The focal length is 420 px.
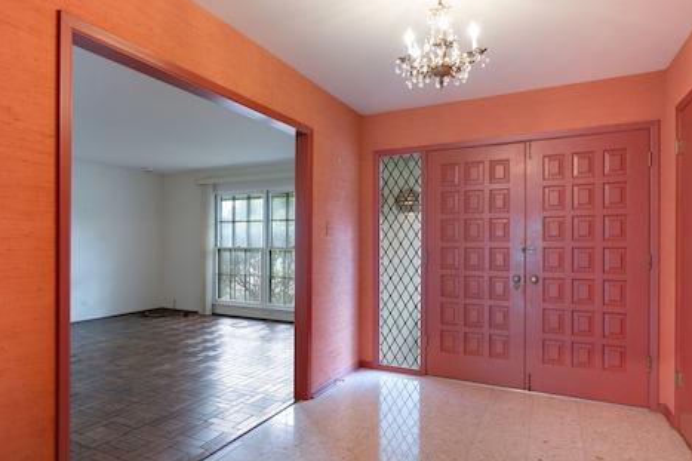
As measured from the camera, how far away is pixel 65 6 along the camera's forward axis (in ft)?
5.63

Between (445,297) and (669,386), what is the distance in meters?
1.74

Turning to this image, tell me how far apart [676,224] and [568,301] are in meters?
0.95

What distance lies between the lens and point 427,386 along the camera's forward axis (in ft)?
12.6

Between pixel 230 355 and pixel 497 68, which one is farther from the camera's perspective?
pixel 230 355

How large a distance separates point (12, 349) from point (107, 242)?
20.5 feet

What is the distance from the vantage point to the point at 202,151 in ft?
20.3

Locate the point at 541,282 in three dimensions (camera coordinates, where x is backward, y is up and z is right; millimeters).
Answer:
(-3741, -455, 1674)

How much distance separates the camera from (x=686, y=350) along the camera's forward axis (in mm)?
2892

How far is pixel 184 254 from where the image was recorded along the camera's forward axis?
787 centimetres

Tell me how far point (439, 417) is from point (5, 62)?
10.7ft

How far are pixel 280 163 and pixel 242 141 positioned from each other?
1.38 meters

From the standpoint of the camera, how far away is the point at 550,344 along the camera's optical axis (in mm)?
3710

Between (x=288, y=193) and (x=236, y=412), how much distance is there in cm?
455

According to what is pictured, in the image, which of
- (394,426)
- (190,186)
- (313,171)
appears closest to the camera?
(394,426)

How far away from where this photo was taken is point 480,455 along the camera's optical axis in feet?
8.47

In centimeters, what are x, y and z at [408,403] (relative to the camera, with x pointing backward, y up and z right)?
(-340, -141, 49)

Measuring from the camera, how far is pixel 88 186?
6.70 meters

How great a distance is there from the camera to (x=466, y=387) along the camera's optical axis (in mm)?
3813

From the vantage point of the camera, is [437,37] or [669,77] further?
[669,77]

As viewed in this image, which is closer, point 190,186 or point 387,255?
point 387,255

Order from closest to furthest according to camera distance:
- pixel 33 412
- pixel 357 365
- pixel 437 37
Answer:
pixel 33 412
pixel 437 37
pixel 357 365

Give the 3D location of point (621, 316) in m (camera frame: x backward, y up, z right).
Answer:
(-3.53, -0.70, 2.21)
